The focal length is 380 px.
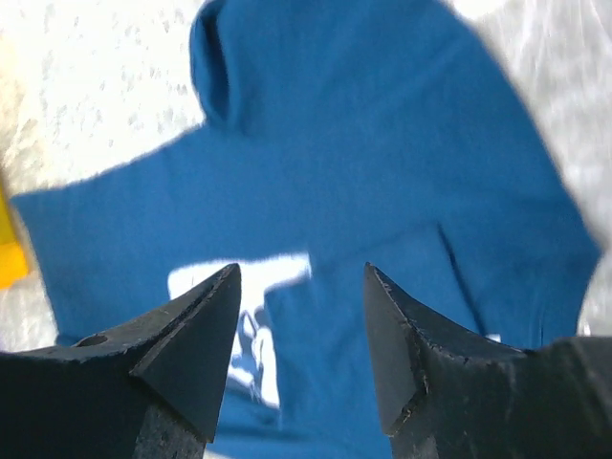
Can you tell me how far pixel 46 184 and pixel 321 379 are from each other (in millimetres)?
421

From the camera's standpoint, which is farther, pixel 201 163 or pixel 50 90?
pixel 50 90

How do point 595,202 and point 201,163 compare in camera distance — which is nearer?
point 595,202

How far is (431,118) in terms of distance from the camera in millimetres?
237

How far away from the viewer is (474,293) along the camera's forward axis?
247 mm

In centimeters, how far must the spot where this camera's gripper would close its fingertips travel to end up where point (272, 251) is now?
17.3

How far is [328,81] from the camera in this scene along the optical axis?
265 millimetres

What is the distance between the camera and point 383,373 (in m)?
0.10

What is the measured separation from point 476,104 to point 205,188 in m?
0.23

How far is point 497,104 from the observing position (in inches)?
8.59

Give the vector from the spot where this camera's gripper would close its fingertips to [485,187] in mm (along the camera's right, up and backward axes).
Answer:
(111, 43, -81)

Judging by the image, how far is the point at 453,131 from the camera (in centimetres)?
23.2

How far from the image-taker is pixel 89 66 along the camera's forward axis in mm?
387

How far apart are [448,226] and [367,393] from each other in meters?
0.15

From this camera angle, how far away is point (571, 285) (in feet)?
0.72

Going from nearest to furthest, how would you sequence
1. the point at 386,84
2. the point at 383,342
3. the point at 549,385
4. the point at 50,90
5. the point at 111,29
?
the point at 549,385
the point at 383,342
the point at 386,84
the point at 111,29
the point at 50,90

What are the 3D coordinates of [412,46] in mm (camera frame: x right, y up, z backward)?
(62, 114, -234)

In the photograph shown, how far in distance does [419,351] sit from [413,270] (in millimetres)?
197

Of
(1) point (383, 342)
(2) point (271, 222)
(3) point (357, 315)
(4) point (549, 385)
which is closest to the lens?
(4) point (549, 385)

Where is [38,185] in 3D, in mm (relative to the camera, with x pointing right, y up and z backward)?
(-357, 54, -482)

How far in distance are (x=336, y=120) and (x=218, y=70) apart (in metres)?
0.11

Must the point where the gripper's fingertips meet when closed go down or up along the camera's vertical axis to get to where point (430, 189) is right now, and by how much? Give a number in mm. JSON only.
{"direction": "up", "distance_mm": 43}

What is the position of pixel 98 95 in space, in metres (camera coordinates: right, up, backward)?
(-0.225, 0.139, -0.389)

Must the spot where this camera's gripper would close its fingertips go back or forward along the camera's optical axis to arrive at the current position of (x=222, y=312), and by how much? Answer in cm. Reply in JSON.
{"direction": "back", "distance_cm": 2.9}

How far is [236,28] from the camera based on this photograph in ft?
0.95

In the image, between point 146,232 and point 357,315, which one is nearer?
point 357,315

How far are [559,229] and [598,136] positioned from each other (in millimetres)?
54
